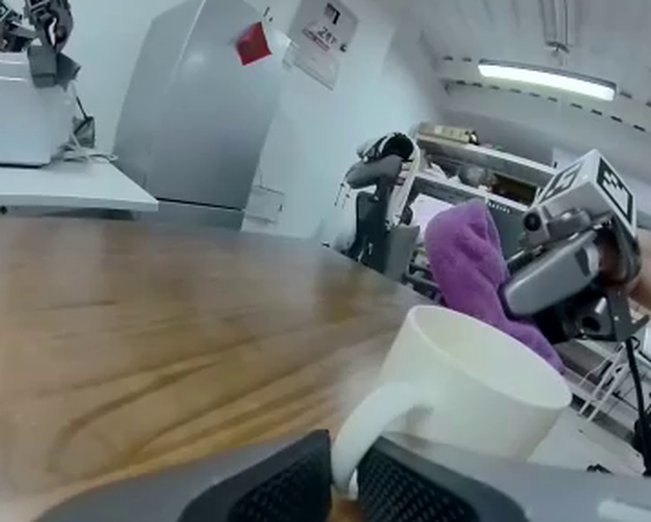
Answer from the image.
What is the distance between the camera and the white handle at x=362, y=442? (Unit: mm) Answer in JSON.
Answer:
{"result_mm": 87}
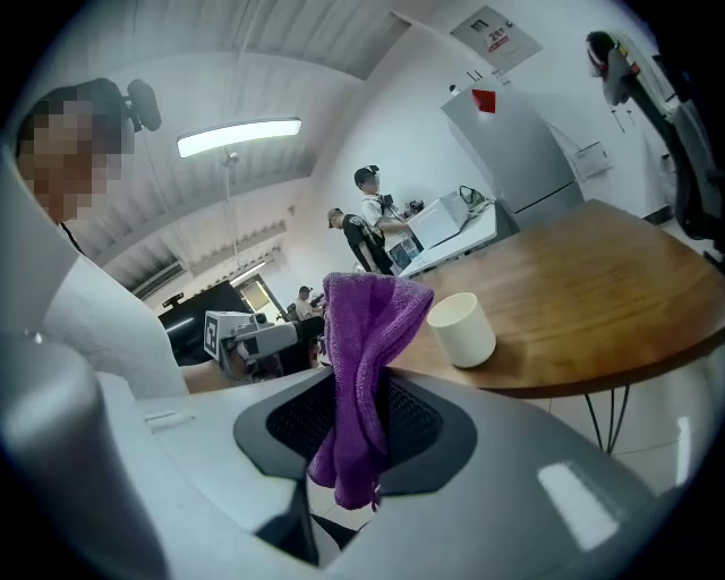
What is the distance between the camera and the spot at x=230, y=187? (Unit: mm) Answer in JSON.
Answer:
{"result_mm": 2025}
